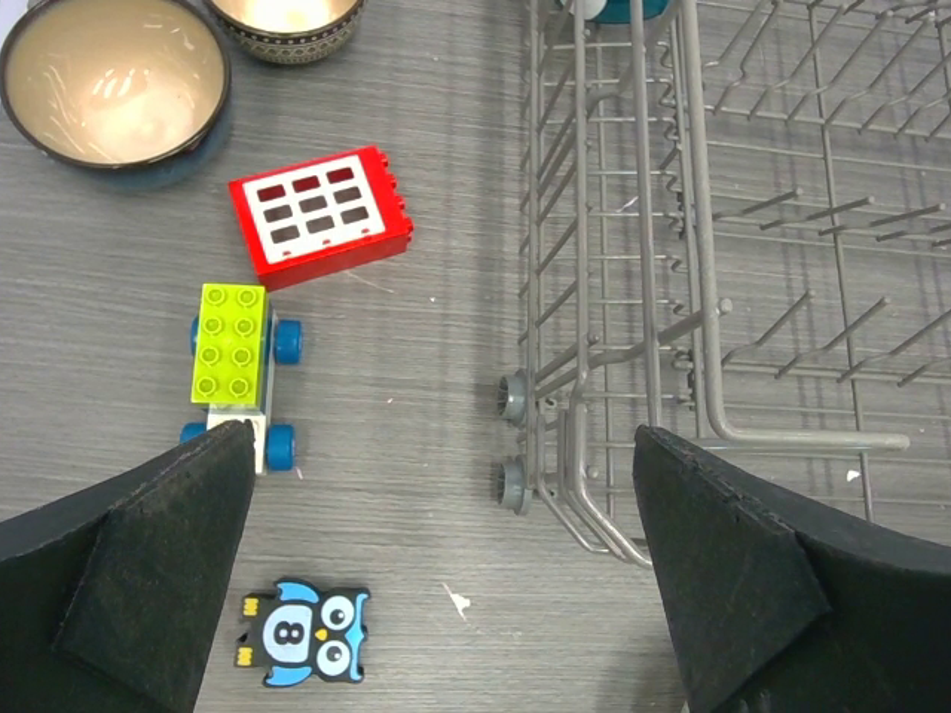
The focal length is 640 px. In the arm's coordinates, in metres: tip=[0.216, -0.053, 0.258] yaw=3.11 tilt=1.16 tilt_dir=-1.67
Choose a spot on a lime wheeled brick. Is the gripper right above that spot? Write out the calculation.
Lime wheeled brick: at (228, 385)
Going straight down, the gripper lands at: (385, 505)
Error right in the picture ≈ -0.084 m
Error up in the picture ≈ 0.054 m
Picture right, in the arm's axes = (cos(yaw), sin(yaw)) = (cos(3.11), sin(3.11)) = (-1.000, 0.032)
Picture up, in the arm's axes = (-sin(yaw), cos(yaw)) = (-0.032, -1.000)
Move = error right × picture right + error up × picture up = -0.084 × (-1.000, 0.032) + 0.054 × (-0.032, -1.000) = (0.082, -0.057) m
Goal = tip + move = (0.216, -0.053) + (0.082, -0.057) = (0.298, -0.110) m
Length of the move = √(0.082² + (-0.057)²) = 0.100 m
Lined up (within 0.02 m)? 0.100 ≥ 0.02, so no
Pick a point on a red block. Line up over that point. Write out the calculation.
Red block: at (320, 208)
Going straight down, the gripper lands at: (385, 505)
Error right in the picture ≈ -0.046 m
Error up in the picture ≈ 0.174 m
Picture right, in the arm's axes = (cos(yaw), sin(yaw)) = (cos(3.11), sin(3.11)) = (-1.000, 0.032)
Picture up, in the arm's axes = (-sin(yaw), cos(yaw)) = (-0.032, -1.000)
Move = error right × picture right + error up × picture up = -0.046 × (-1.000, 0.032) + 0.174 × (-0.032, -1.000) = (0.040, -0.175) m
Goal = tip + move = (0.216, -0.053) + (0.040, -0.175) = (0.256, -0.228) m
Length of the move = √(0.040² + (-0.175)²) = 0.180 m
Lined up to begin with (within 0.02 m)? 0.180 ≥ 0.02, so no
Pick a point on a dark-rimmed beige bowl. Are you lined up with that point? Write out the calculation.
Dark-rimmed beige bowl: at (113, 66)
Going straight down, the gripper lands at: (385, 505)
Error right in the picture ≈ -0.174 m
Error up in the picture ≈ 0.257 m
Picture right, in the arm's axes = (cos(yaw), sin(yaw)) = (cos(3.11), sin(3.11)) = (-1.000, 0.032)
Picture up, in the arm's axes = (-sin(yaw), cos(yaw)) = (-0.032, -1.000)
Move = error right × picture right + error up × picture up = -0.174 × (-1.000, 0.032) + 0.257 × (-0.032, -1.000) = (0.166, -0.263) m
Goal = tip + move = (0.216, -0.053) + (0.166, -0.263) = (0.382, -0.316) m
Length of the move = √(0.166² + (-0.263)²) = 0.311 m
Lined up (within 0.02 m)? 0.311 ≥ 0.02, so no
